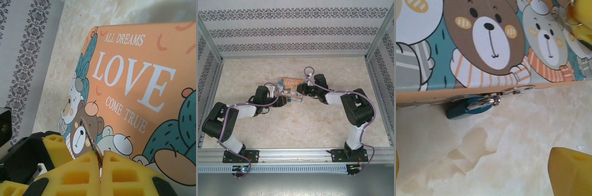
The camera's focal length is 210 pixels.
### Is the small teal padlock at (464, 108) inside 4 inches of the manipulator's finger tips? Write 1 for yes and 0 for no.
1

